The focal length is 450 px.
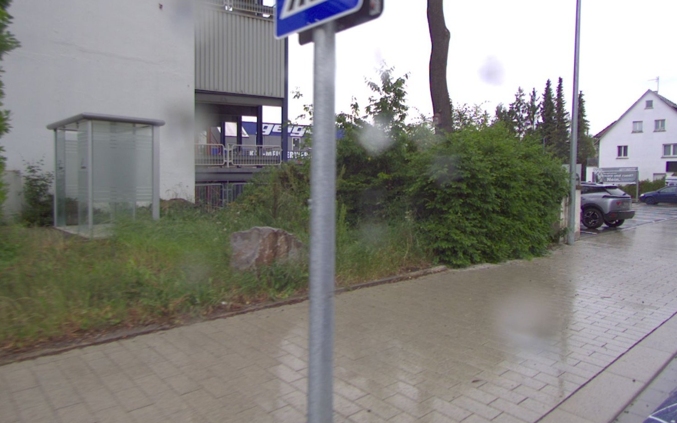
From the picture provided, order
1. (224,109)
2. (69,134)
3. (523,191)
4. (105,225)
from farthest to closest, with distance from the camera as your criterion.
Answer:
(224,109)
(69,134)
(523,191)
(105,225)

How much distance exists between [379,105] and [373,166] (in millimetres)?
1852

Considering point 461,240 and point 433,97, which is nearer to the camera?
point 461,240

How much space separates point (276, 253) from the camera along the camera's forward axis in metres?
6.17

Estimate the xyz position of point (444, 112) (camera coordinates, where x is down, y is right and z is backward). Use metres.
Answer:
(-2.68, 2.96, -13.01)

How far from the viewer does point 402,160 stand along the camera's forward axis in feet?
33.8

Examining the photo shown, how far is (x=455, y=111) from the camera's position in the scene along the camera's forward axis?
588 inches

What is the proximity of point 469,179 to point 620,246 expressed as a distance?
17.9 ft

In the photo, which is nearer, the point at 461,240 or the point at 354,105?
the point at 461,240

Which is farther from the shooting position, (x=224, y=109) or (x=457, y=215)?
(x=224, y=109)

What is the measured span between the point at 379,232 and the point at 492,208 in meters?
2.60

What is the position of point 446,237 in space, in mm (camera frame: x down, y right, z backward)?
(434, 1897, -8289)

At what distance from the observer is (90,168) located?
26.3ft

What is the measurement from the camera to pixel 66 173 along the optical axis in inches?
423

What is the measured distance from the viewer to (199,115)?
72.2 ft

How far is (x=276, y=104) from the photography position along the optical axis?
61.4 feet

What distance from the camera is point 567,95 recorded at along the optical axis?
6223 centimetres

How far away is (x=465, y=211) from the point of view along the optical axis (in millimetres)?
8500

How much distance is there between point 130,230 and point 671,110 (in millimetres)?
61620

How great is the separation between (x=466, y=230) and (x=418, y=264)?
1.18 m

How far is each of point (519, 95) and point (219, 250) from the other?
230 feet

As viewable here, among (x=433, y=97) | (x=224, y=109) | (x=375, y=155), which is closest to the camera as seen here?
(x=375, y=155)

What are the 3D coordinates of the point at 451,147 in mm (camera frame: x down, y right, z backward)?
(-1134, 2044, -8432)
